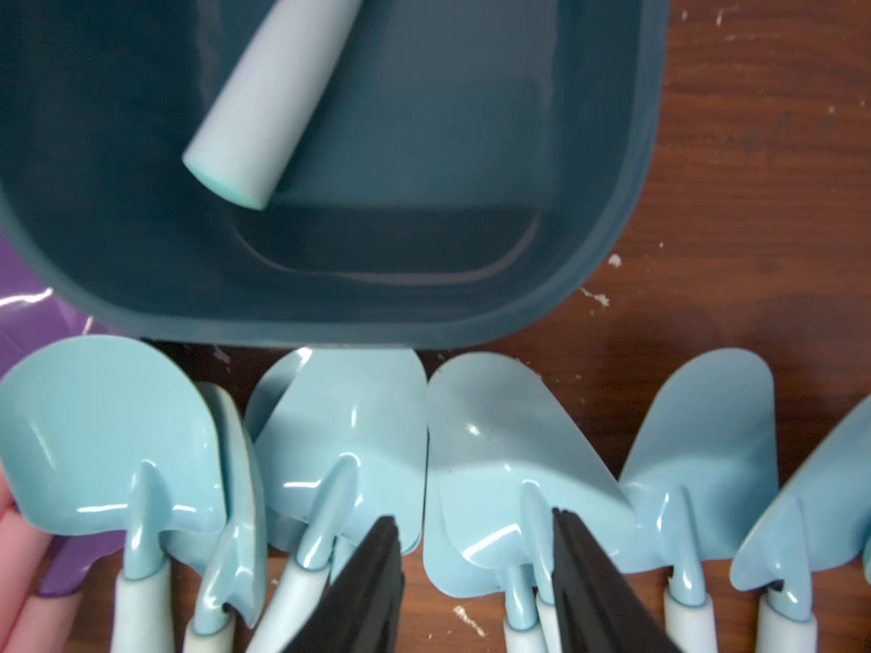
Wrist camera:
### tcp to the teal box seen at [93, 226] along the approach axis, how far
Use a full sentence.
The axial distance from the jaws to the teal box seen at [93, 226] is 0.056 m.

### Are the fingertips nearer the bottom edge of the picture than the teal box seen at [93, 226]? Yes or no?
Yes.

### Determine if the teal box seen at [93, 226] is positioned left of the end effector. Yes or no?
Yes.

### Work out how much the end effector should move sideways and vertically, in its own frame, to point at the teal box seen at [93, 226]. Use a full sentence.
To line the gripper up with the teal box seen at [93, 226] in its own frame, it should move 0.121 m to the left and 0.062 m up.

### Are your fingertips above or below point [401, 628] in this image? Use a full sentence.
The fingertips appear above point [401, 628] in the image.

